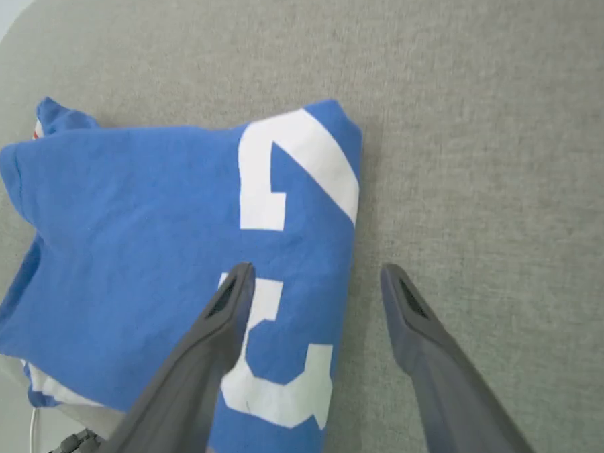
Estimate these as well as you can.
(1) From this vantage point, how far off is the spot at [484, 56]? Measure in cm. Just the number.
Solution: 16.5
(2) Could you estimate how far the spot at [412, 64] is from the camera? Measure in cm. Just the number.
Solution: 18.0
(3) Give the 3D distance separating the spot at [75, 288] and the spot at [112, 104]. Measure in cm. Just the number.
Solution: 16.0
(4) What distance is the spot at [598, 33] from the camera at? Measure in cm. Just the number.
Solution: 14.5
(5) How far is the spot at [412, 64] from the spot at [355, 13]? Measure in cm. Just the number.
Solution: 6.3
(6) The spot at [308, 52] or the spot at [112, 104]: which one is nearer the camera?
Solution: spot at [308, 52]
